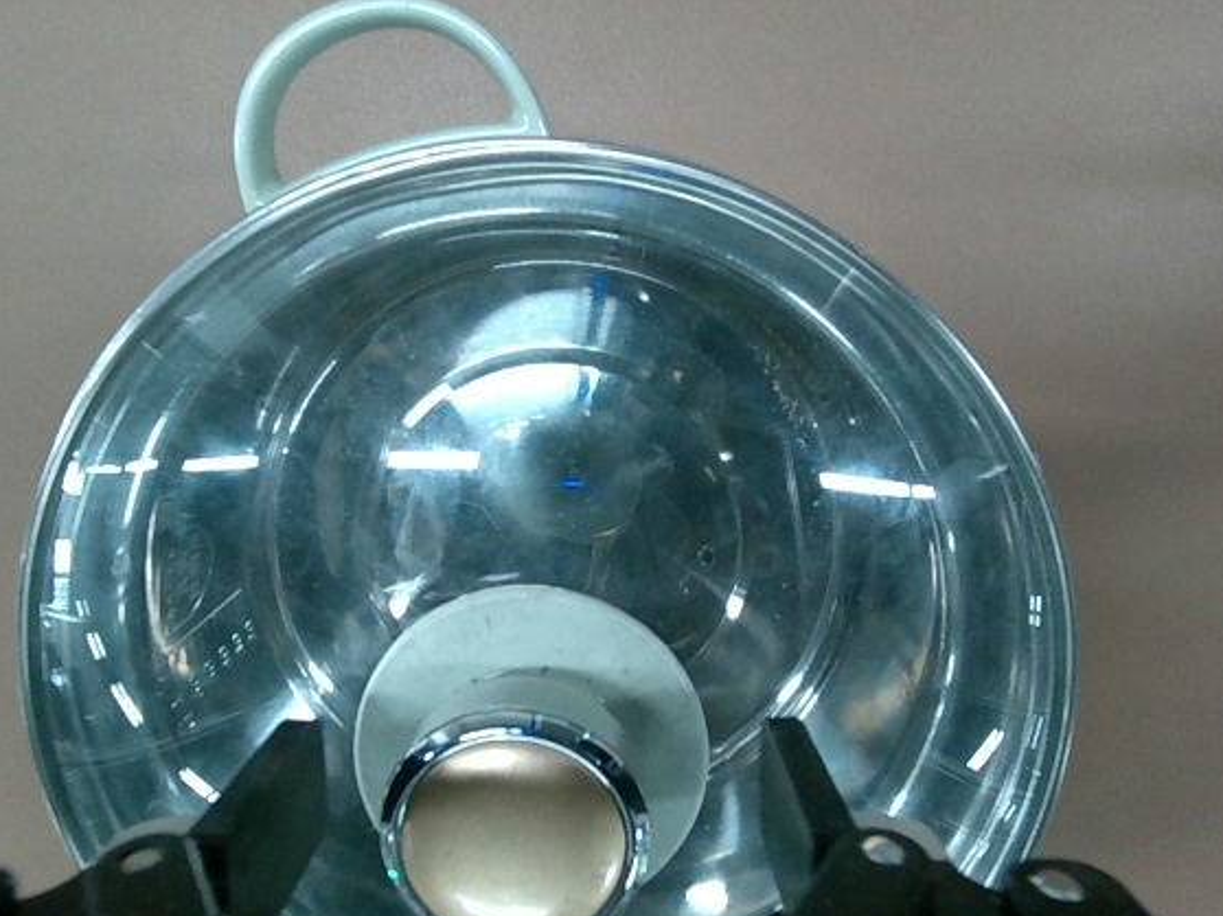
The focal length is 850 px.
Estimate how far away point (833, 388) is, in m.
0.20
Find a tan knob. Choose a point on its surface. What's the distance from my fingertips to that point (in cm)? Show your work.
Where the fingertips would meet: pixel (543, 747), depth ≈ 16.4 cm
Tan knob: pixel (511, 846), depth ≈ 14.0 cm
Ahead = object depth - fingertip depth = 14.0 - 16.4 = -2.4 cm
Right of the fingertips ≈ -0.4 cm
Down from the fingertips ≈ 0.8 cm
Distance = √(ahead² + right² + down²) = √((-2.4)² + (-0.4)² + 0.8²) = 2.6 cm
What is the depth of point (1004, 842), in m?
0.20
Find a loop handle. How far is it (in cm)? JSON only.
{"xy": [386, 60], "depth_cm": 30.0}
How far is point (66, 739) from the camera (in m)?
0.21
